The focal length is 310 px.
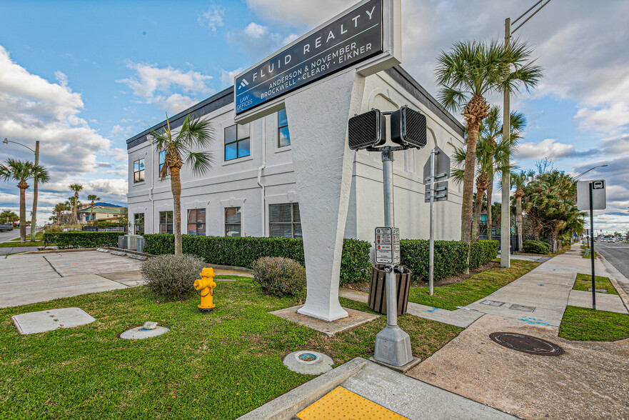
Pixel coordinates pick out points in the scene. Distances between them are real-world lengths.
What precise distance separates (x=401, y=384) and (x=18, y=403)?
11.3 ft

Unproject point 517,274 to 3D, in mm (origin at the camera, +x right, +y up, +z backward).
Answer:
(8298, -2644, -12547)

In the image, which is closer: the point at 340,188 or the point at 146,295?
the point at 340,188

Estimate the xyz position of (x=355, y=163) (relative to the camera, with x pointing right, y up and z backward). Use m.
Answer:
(1.34, 1.52, -9.95)

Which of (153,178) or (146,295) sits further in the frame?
(153,178)

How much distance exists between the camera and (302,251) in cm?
928

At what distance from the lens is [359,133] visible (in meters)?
4.02

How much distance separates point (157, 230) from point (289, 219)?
36.8 ft

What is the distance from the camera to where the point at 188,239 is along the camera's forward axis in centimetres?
1408

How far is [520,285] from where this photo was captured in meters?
10.0

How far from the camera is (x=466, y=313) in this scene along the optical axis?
6199 millimetres

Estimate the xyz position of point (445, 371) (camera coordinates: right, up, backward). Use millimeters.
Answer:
(1505, -1852, -3512)

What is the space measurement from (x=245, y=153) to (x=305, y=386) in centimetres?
1218

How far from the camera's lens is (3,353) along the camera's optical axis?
3514 millimetres

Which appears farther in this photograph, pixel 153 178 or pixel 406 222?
pixel 153 178

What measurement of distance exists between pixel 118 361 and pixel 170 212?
16.2m

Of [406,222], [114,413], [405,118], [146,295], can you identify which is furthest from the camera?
[406,222]

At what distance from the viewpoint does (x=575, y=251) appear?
3166 cm

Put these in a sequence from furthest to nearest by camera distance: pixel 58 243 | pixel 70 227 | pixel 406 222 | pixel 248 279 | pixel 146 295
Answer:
pixel 70 227
pixel 58 243
pixel 406 222
pixel 248 279
pixel 146 295

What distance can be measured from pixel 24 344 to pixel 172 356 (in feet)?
6.41

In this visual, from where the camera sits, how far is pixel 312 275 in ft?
17.4

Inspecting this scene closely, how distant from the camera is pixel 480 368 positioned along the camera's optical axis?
364 cm

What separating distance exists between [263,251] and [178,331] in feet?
20.8
